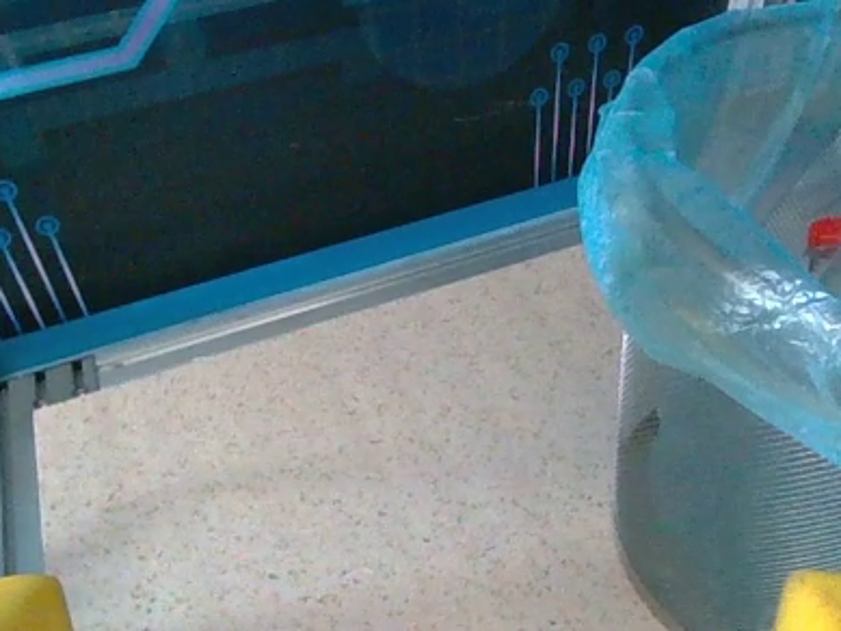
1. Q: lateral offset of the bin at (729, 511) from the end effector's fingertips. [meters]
About 0.14 m right.
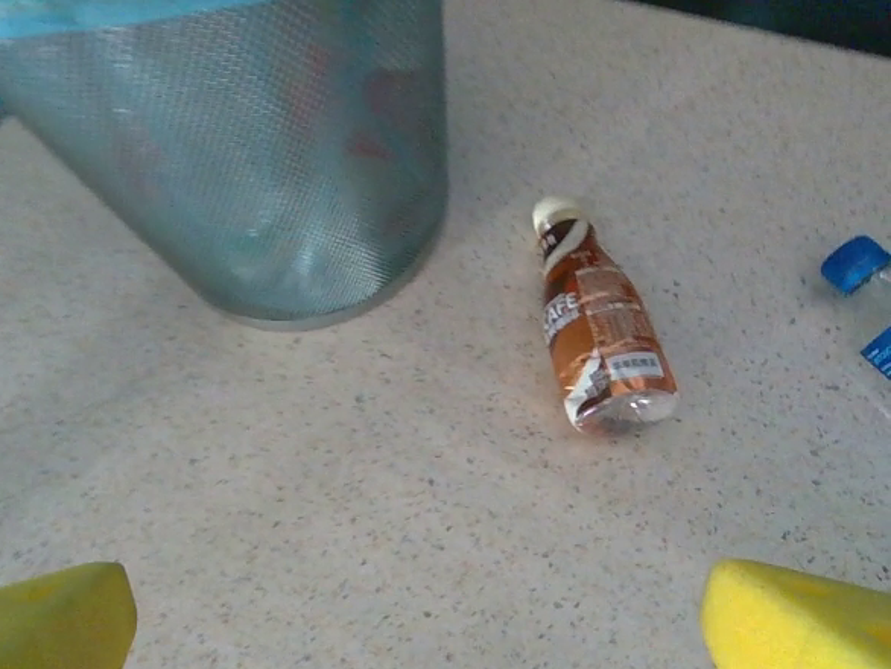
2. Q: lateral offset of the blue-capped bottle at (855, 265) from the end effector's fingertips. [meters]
About 0.26 m right.
